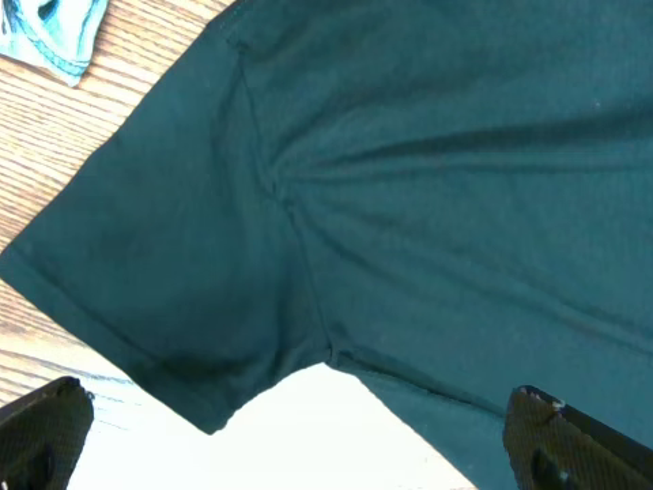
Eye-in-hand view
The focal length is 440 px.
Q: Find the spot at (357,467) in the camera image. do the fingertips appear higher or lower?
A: higher
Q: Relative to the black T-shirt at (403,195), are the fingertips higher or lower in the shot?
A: lower
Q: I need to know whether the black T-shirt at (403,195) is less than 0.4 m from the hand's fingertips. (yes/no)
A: yes
